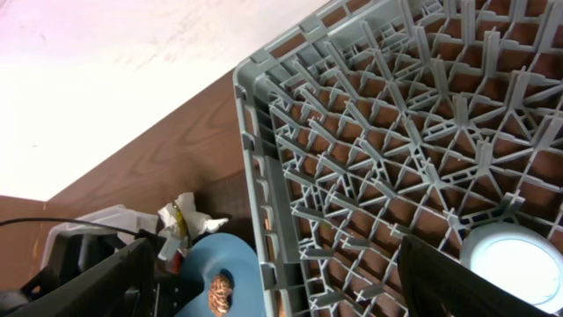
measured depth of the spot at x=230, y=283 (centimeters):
47.5
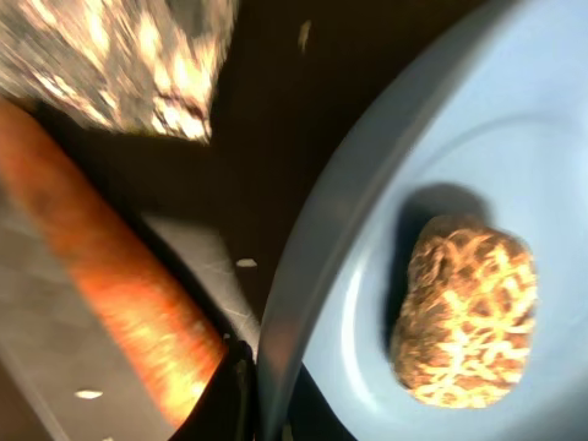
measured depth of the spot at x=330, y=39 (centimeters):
11.7
